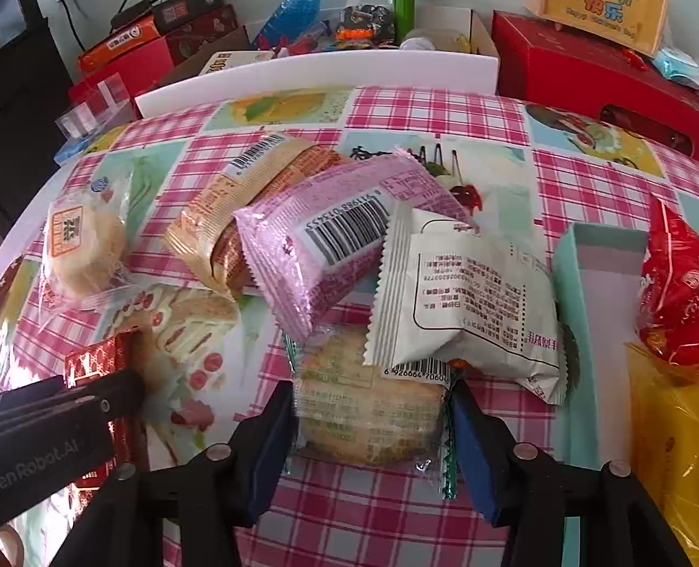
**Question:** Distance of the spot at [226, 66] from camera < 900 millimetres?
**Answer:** Yes.

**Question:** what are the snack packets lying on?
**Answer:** a table with a checked, food-print cloth

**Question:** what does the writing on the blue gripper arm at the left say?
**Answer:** the arm is black, not blue; the visible part reads "enrobot.ai"

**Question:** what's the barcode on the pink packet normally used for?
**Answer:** scanning to identify the product

